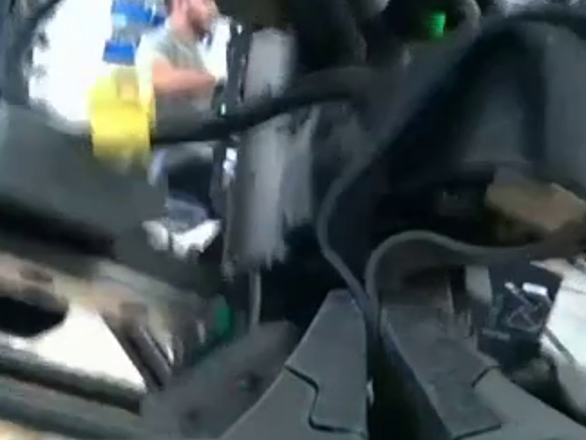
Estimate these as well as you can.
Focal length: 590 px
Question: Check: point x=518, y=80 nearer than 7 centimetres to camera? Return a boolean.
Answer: False

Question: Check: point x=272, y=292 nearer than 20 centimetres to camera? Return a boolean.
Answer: True

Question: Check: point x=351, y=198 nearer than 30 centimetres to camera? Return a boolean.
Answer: True

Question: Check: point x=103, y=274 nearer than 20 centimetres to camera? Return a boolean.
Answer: True

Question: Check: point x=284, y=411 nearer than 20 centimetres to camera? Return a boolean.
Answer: True

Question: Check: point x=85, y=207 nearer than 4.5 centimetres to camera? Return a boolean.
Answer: False

